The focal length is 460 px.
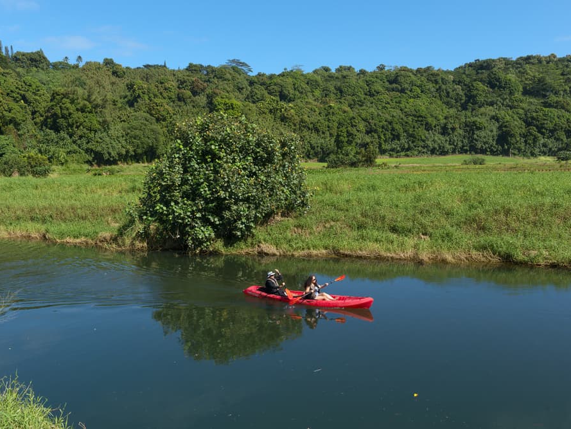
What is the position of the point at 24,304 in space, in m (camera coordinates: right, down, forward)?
(-8.09, 2.79, 14.46)

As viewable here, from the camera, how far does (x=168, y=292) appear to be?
52.0 ft

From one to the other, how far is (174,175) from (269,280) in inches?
343

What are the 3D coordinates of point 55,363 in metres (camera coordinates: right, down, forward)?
(-5.28, 3.41, 10.69)

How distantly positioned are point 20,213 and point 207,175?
15.0 metres

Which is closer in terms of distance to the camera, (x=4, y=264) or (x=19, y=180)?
(x=4, y=264)

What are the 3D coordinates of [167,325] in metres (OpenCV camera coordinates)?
(-3.37, 3.17, 13.25)

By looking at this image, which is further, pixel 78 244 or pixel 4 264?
pixel 78 244

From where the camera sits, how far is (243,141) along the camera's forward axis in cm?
2272

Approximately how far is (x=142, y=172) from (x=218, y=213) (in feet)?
100

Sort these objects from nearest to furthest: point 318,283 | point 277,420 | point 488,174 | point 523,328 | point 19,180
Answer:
1. point 277,420
2. point 523,328
3. point 318,283
4. point 488,174
5. point 19,180

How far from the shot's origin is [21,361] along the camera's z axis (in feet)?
35.3

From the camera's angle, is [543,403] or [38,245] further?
[38,245]

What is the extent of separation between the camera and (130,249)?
2333cm

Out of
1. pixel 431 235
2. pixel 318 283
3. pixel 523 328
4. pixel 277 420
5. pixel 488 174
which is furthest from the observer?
pixel 488 174

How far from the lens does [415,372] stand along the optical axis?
1009 cm

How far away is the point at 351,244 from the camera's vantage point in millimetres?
21384

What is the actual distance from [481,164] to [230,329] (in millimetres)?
50193

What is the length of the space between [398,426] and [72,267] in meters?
15.2

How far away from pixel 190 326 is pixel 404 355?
593cm

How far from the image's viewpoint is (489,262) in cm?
1943

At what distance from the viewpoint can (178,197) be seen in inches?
835

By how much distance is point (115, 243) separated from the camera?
77.8 ft
